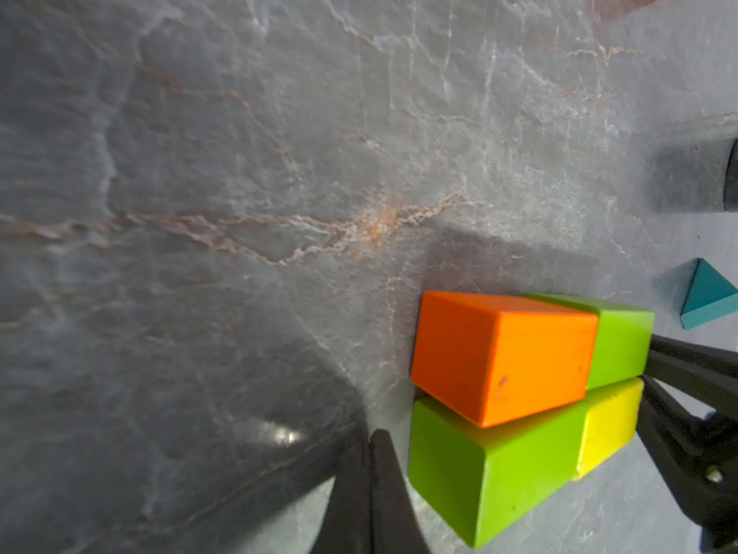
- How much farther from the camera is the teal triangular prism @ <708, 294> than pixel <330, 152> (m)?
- The teal triangular prism @ <708, 294> is 0.194 meters farther back.
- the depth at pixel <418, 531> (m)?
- Somewhere near 0.063 meters.
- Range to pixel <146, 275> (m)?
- 0.062 meters.
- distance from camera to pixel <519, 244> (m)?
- 0.131 meters, roughly.
